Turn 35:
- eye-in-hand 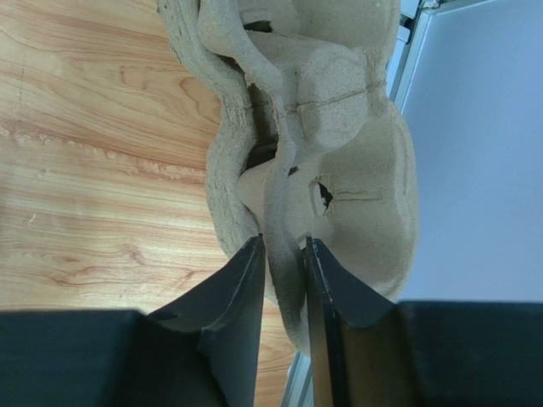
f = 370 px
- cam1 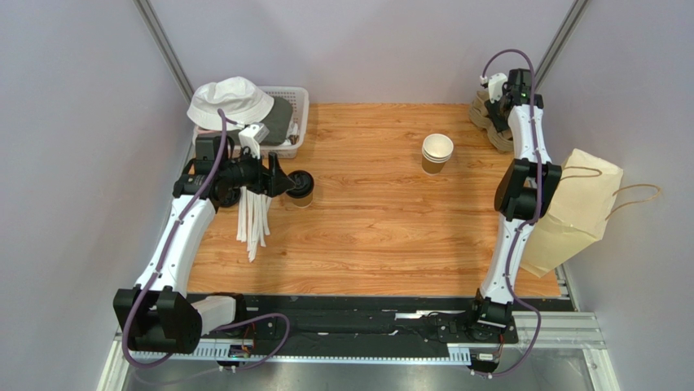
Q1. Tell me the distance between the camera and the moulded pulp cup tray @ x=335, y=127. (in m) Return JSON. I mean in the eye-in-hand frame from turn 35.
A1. {"answer_m": 0.155}

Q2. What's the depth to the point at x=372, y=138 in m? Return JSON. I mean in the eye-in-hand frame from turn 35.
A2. {"answer_m": 0.179}

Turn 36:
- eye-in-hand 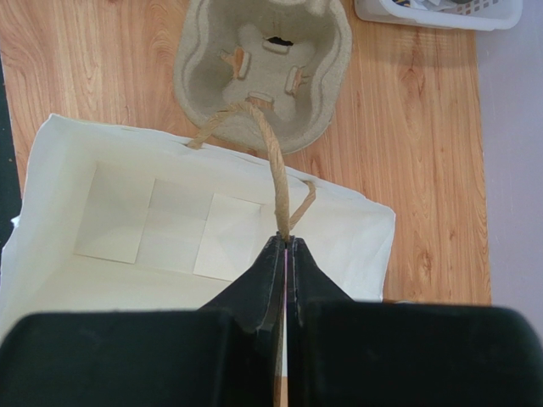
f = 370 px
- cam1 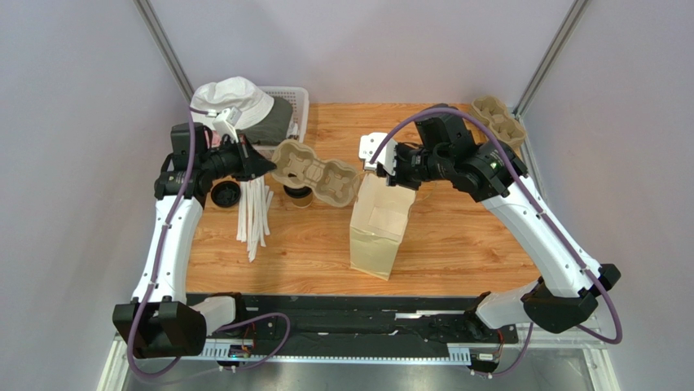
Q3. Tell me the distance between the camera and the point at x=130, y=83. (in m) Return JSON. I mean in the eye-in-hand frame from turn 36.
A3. {"answer_m": 0.436}

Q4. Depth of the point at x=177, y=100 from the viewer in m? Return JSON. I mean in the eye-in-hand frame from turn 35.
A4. {"answer_m": 0.226}

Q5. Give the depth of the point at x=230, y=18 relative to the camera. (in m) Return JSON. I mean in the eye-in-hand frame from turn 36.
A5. {"answer_m": 0.241}

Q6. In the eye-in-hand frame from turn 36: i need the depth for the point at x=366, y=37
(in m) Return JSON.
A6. {"answer_m": 0.550}

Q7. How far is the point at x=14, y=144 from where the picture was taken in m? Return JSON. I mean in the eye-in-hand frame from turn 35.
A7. {"answer_m": 0.203}

